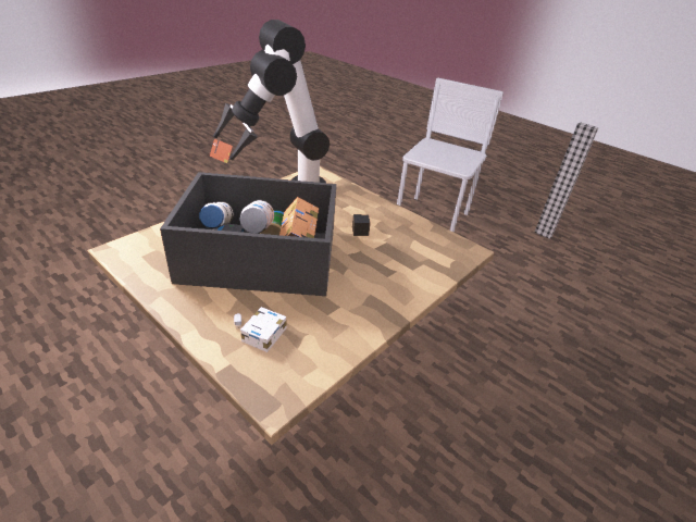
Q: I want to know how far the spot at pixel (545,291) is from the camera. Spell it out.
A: Two hundred fifty-two centimetres.
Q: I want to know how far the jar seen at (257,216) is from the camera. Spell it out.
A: One hundred twelve centimetres.
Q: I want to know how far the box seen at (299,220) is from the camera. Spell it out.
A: One hundred eighteen centimetres.
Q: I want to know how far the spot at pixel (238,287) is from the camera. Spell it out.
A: One hundred fourteen centimetres.
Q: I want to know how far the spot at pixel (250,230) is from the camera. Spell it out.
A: One hundred thirteen centimetres.
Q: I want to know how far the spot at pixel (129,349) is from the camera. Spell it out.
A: One hundred ninety-seven centimetres.
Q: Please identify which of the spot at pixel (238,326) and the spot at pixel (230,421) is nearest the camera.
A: The spot at pixel (238,326).
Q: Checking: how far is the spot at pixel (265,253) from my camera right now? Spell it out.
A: One hundred seven centimetres.
